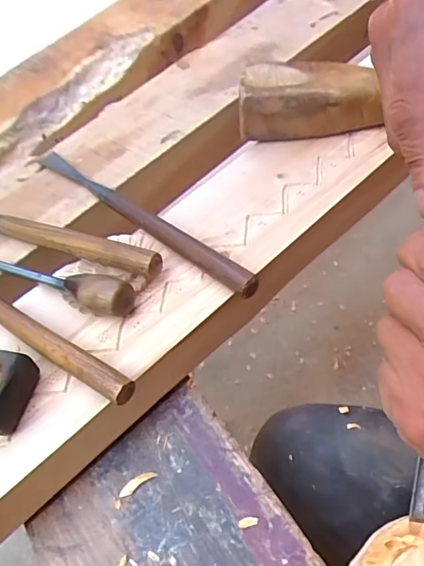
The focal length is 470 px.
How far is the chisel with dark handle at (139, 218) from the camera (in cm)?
38.4
